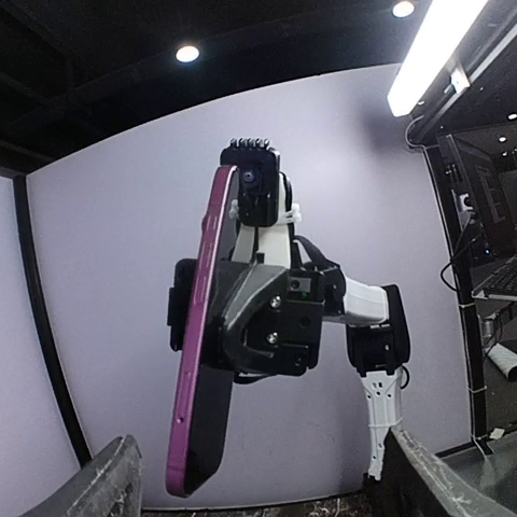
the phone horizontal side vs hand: left
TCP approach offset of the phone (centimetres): 3.8
